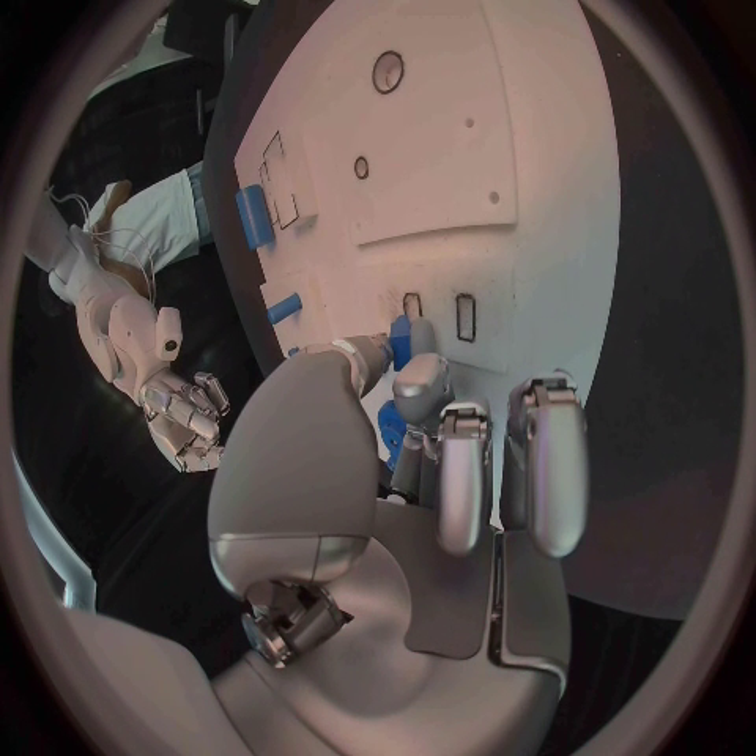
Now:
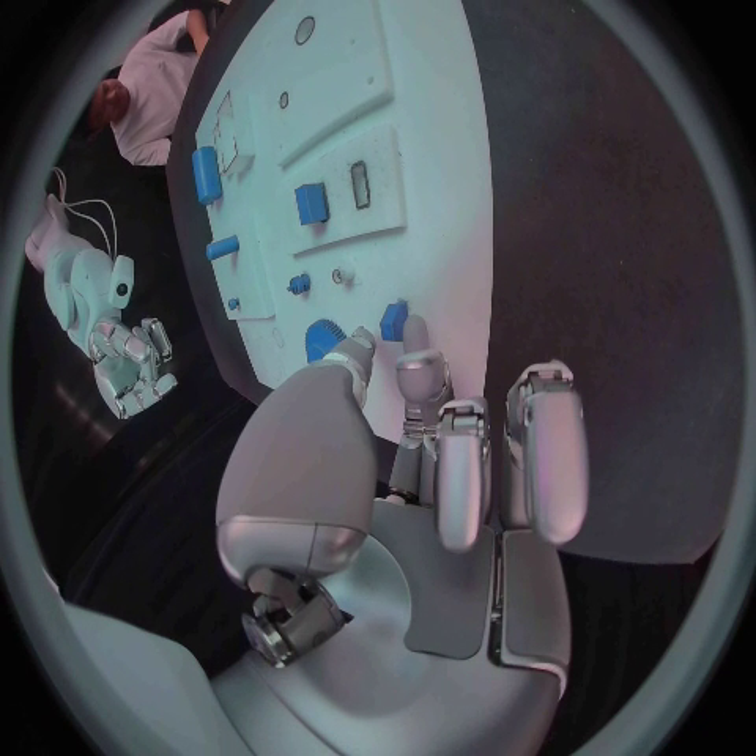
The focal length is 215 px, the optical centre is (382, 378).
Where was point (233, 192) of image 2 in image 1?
[290, 244]
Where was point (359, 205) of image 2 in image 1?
[462, 336]
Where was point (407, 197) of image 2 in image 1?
[513, 343]
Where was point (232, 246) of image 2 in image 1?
[294, 306]
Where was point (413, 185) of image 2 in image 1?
[522, 334]
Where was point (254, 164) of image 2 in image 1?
[317, 224]
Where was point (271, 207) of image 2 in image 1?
[343, 280]
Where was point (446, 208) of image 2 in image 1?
[549, 367]
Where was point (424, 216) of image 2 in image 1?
[526, 366]
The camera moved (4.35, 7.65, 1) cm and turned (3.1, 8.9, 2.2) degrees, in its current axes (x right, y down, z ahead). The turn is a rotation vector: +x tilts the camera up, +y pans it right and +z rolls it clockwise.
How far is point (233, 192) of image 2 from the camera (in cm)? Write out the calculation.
In image 1: (290, 244)
Lens distortion: too large to triangulate
Depth by eye ≈ 18.6 cm
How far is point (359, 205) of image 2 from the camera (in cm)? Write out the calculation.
In image 1: (462, 336)
Lens distortion: too large to triangulate
Depth by eye ≈ 12.3 cm
